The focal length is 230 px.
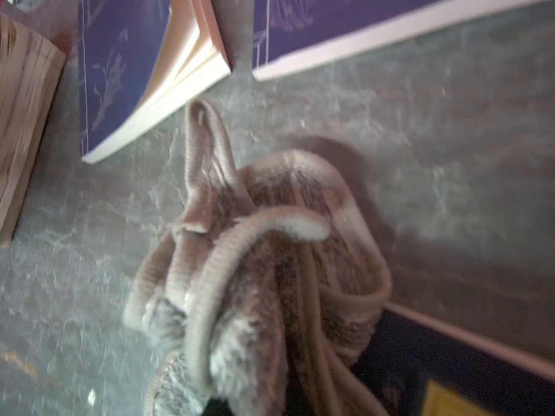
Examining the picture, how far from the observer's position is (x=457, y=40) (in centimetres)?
10.7

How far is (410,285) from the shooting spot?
0.318 ft

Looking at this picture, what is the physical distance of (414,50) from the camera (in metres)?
0.11

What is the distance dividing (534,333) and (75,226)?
25.9 centimetres

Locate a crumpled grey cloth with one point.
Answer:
[273,252]

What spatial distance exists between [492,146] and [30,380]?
30.6 cm

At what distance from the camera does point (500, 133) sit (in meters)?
0.10

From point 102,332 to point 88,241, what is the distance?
6.2 cm

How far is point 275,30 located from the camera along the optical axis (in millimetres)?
130

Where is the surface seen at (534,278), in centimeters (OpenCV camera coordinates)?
(8.7, 2.2, 8.7)

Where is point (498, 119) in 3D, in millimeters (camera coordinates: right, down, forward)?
(86, -32, 98)

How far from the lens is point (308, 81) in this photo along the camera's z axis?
0.419 ft

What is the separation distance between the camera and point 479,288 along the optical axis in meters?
0.09

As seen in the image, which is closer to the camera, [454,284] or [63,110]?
[454,284]

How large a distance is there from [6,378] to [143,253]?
16.1cm

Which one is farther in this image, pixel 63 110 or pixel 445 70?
pixel 63 110

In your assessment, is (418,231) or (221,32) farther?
(221,32)

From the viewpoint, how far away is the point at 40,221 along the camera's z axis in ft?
0.62
